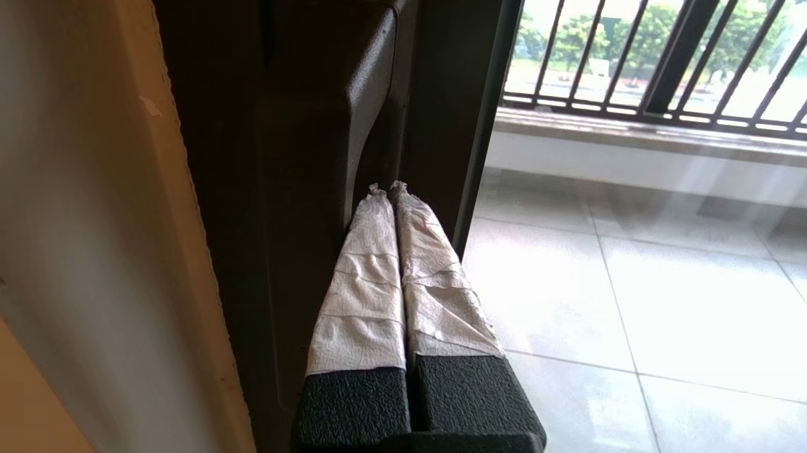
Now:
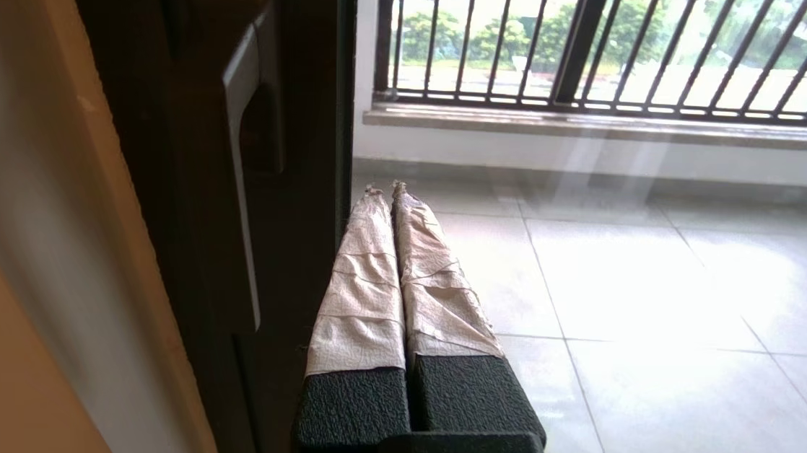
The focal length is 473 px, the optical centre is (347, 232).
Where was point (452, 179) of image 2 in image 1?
[523, 188]
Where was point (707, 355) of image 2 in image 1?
out of view
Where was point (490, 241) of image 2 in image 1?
[560, 257]
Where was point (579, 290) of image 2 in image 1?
[657, 320]
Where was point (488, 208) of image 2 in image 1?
[560, 222]
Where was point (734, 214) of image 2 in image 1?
out of view
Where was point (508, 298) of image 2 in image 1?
[576, 321]
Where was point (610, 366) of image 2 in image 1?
[689, 409]
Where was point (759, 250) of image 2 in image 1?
out of view
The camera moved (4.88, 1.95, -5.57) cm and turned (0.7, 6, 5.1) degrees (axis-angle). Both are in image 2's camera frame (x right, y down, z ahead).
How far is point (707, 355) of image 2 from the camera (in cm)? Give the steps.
In image 1: out of view, so can't triangulate
Depth by eye ≈ 160.7 cm
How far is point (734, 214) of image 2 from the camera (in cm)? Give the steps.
In image 1: out of view, so can't triangulate
Depth by eye ≈ 213.0 cm
